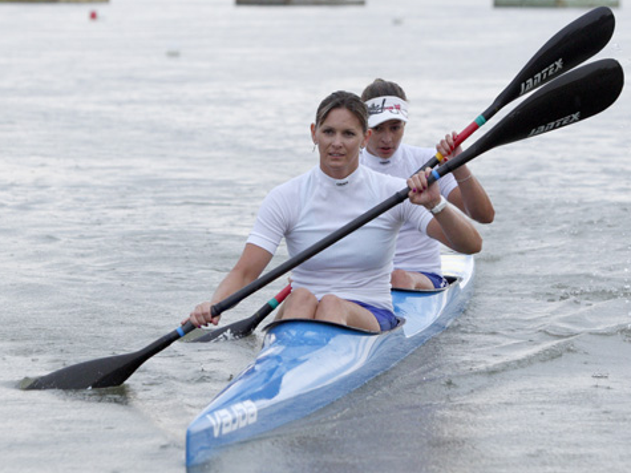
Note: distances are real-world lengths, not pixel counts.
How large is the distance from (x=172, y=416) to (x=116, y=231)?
10.2m

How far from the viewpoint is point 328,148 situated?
11.8m

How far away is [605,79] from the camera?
13.1 metres

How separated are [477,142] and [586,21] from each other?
64.9 inches

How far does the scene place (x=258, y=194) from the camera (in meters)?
26.0

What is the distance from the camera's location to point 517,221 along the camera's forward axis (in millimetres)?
23456

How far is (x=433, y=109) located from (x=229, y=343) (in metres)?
27.5

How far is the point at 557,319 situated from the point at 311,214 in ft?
13.4

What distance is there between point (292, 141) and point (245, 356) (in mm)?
20229

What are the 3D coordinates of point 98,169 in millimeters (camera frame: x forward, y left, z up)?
(28972, 2654, 822)

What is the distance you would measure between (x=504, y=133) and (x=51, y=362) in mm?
2941

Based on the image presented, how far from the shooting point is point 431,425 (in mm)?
11363

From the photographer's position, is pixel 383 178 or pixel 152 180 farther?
pixel 152 180

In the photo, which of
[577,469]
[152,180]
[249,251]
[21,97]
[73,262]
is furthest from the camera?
[21,97]

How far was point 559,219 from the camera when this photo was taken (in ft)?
76.6

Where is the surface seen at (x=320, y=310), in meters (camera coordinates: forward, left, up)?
(12.17, -0.03, -0.38)

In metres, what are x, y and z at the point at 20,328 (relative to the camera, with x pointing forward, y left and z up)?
(15.11, 1.89, -0.59)

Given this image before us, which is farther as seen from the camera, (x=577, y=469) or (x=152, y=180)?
(x=152, y=180)

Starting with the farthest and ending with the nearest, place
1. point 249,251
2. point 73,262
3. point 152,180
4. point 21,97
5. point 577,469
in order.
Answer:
1. point 21,97
2. point 152,180
3. point 73,262
4. point 249,251
5. point 577,469

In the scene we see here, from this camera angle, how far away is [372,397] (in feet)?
40.0

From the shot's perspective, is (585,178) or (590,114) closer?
(590,114)

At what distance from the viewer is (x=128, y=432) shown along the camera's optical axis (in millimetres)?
11169

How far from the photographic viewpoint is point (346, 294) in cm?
1238
